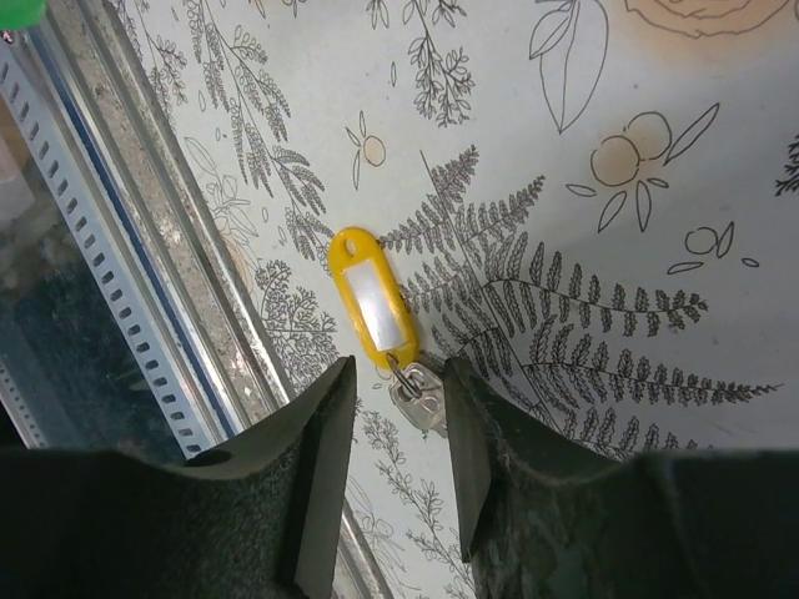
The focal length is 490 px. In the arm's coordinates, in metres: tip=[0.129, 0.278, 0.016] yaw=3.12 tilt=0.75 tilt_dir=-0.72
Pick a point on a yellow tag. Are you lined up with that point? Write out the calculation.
Yellow tag: at (367, 286)
Where the gripper would land if lowered straight down: (420, 352)
Offset right in the picture ≈ -0.020 m
Offset up in the picture ≈ 0.019 m
Picture right, in the arm's axes = (cos(yaw), sin(yaw)) = (cos(3.12), sin(3.12)) = (-1.000, 0.022)
Picture up, in the arm's axes = (-sin(yaw), cos(yaw)) = (-0.022, -1.000)
Move = offset right × picture right + offset up × picture up = -0.020 × (-1.000, 0.022) + 0.019 × (-0.022, -1.000) = (0.020, -0.019) m
Goal = tip + move = (0.129, 0.278) + (0.020, -0.019) = (0.149, 0.259) m
Length of the move = √(0.020² + (-0.019)²) = 0.028 m
Lined up (within 0.02 m)? 0.028 ≥ 0.02, so no
